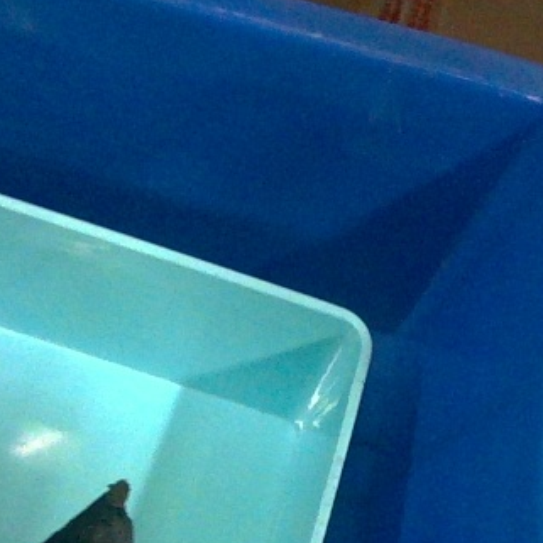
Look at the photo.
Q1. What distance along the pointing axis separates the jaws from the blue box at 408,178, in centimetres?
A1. 17.0 centimetres

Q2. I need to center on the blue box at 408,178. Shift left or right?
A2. Right

